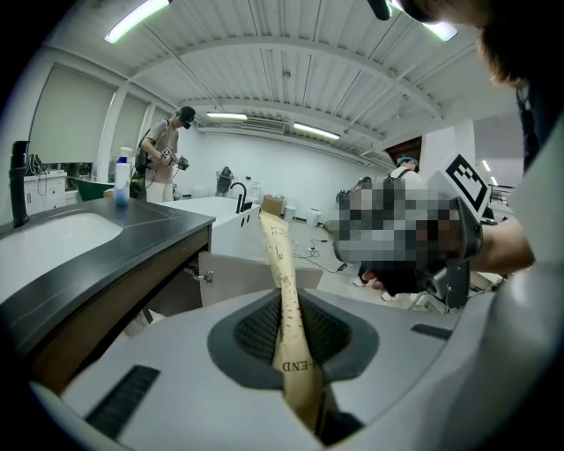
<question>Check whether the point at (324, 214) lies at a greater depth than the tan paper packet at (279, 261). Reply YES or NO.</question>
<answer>YES</answer>
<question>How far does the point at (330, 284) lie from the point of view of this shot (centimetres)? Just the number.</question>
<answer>142.4</answer>
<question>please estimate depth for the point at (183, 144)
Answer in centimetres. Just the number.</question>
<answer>332.7</answer>
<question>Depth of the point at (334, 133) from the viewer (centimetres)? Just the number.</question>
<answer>281.5</answer>
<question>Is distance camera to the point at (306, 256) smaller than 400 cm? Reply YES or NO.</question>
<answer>YES</answer>
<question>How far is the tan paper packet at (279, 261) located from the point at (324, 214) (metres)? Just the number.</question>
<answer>4.664</answer>
